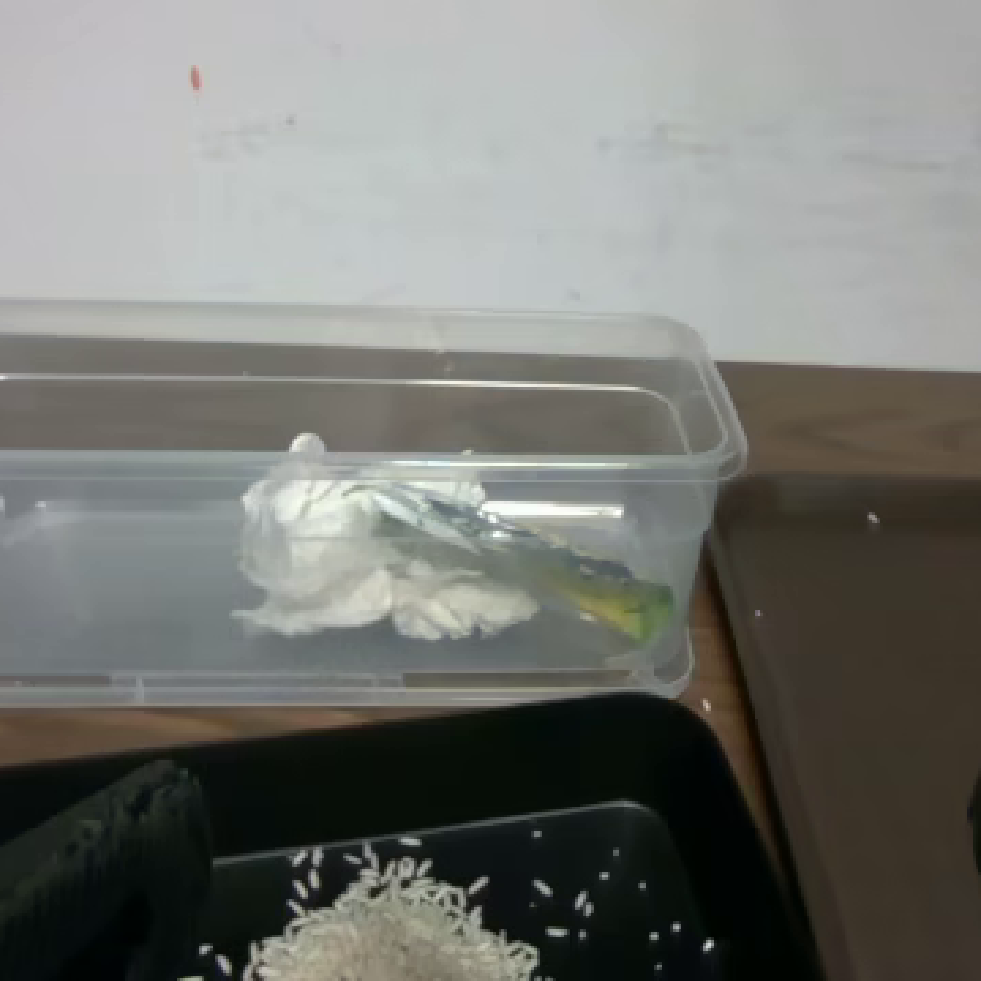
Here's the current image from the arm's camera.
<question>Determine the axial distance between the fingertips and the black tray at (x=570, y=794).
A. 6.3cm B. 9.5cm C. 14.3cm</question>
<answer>C. 14.3cm</answer>
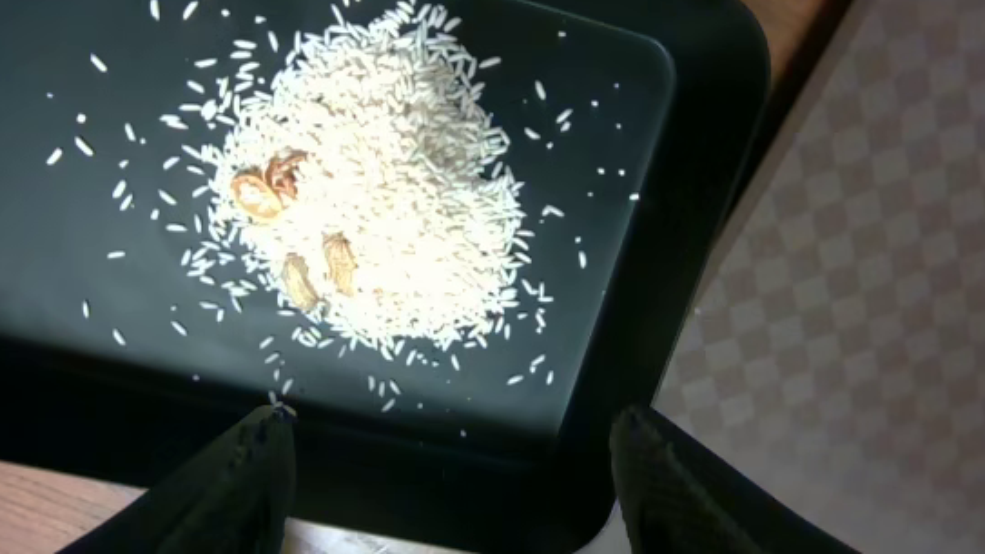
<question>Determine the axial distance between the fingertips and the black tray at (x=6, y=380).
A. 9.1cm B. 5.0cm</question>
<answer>A. 9.1cm</answer>
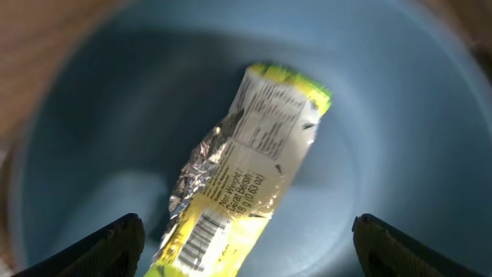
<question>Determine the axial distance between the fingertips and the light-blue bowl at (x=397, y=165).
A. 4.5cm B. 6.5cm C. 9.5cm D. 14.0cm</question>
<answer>A. 4.5cm</answer>
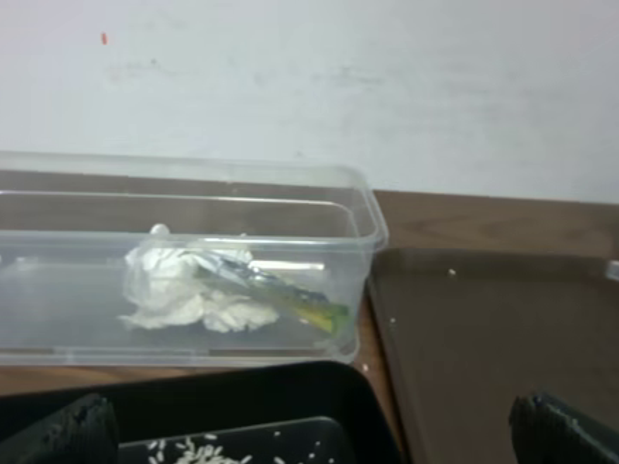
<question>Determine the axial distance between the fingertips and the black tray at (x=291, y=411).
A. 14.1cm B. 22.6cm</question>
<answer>A. 14.1cm</answer>
